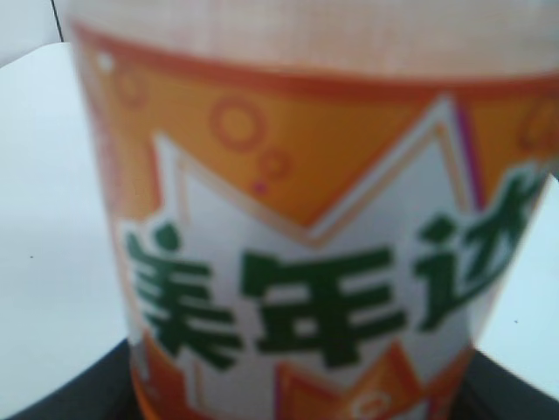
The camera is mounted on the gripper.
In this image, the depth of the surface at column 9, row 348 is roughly 0.21 m.
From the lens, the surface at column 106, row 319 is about 0.22 m away.
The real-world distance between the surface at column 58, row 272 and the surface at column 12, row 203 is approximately 0.08 m.
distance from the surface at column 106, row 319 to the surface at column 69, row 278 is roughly 0.04 m
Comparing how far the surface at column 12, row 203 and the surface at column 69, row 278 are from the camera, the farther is the surface at column 12, row 203.
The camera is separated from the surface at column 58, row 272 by 0.24 m.
